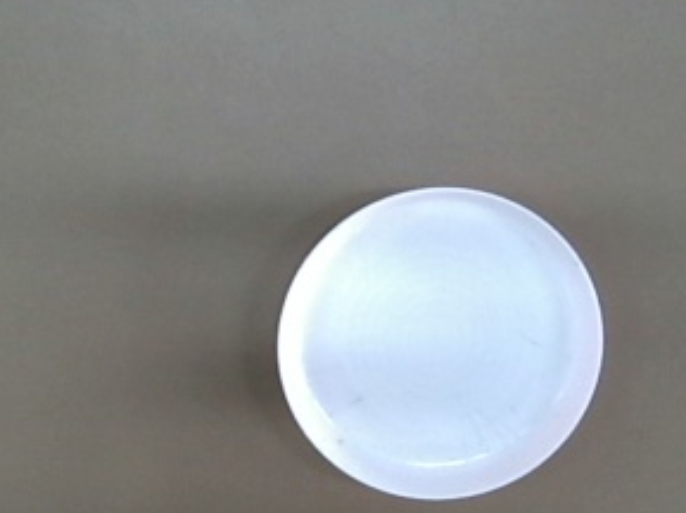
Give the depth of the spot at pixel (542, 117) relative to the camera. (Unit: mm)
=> Roughly 525 millimeters.
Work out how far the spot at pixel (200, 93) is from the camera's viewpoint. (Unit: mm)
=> Roughly 516 millimeters.
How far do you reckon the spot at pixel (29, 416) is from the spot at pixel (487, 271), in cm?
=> Roughly 28.7 centimeters.
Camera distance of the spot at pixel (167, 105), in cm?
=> Roughly 51.6 centimeters.
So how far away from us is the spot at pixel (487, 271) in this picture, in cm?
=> Roughly 53.5 centimeters.
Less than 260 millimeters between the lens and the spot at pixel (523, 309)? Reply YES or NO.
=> NO.
